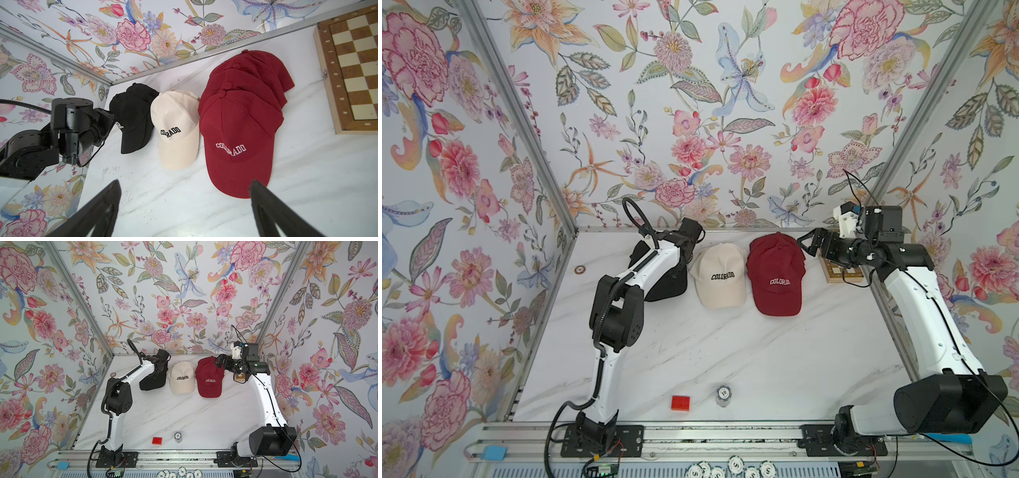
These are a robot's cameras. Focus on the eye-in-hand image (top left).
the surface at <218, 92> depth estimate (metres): 0.285
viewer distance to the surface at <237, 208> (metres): 0.319
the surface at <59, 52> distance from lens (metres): 0.655
